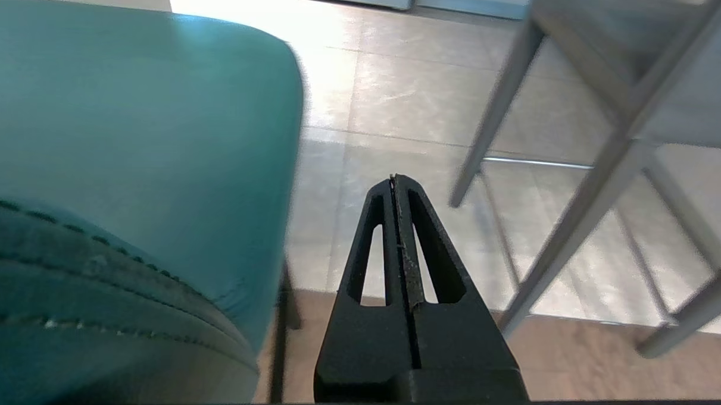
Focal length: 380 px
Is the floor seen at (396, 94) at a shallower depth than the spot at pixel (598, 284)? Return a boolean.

False

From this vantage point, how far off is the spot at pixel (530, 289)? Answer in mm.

728 millimeters, roughly.

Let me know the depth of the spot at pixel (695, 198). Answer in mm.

About 1148 millimeters from the camera.

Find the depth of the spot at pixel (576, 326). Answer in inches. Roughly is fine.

I'd say 36 inches.

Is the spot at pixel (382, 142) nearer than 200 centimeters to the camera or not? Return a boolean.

True

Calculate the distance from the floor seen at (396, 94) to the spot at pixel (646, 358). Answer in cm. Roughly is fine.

About 114 centimeters, straight-line.

